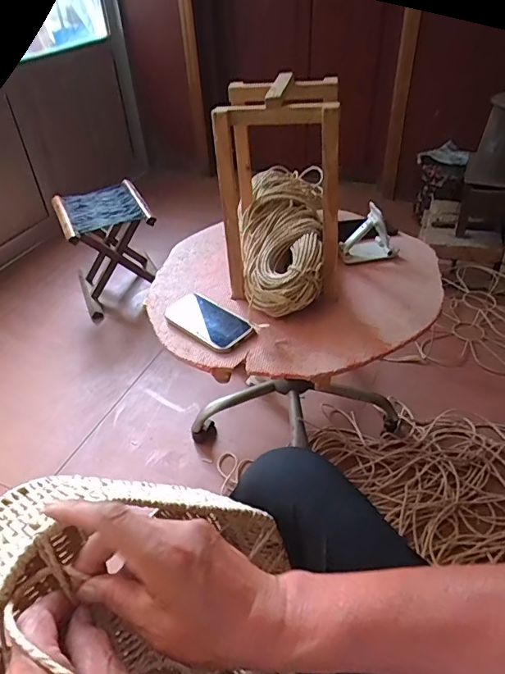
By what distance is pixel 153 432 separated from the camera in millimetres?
1137

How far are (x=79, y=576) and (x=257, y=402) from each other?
817 mm

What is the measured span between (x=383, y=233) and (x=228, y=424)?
55.0 cm

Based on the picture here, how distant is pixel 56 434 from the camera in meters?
1.136

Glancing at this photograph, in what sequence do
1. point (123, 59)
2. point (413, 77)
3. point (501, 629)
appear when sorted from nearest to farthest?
point (501, 629) → point (413, 77) → point (123, 59)

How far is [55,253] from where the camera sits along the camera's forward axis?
178.5 centimetres

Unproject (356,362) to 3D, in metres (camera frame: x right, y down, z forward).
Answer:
(0.159, 0.039, 0.726)

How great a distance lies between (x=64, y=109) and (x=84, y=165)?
0.778 feet

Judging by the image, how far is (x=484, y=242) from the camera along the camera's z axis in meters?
1.402

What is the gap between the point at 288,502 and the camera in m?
0.453

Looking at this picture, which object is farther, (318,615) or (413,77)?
(413,77)

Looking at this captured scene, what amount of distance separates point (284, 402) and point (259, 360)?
43.8cm

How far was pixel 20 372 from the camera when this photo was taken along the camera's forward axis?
1.292 meters

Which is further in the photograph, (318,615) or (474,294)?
(474,294)

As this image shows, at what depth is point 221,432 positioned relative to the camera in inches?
43.92

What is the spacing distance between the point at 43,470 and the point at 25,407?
8.09 inches

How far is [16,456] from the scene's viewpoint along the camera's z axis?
1.097 metres

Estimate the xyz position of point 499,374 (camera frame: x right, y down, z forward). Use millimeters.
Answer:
(642, 97, 1235)

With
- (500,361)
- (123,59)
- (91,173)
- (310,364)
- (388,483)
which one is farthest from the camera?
(91,173)

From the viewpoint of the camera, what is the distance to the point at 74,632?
31.6cm

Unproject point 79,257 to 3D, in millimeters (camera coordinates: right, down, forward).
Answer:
(-620, -283, 1699)

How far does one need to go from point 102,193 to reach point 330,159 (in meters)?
1.007

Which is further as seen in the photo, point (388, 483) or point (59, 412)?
point (59, 412)
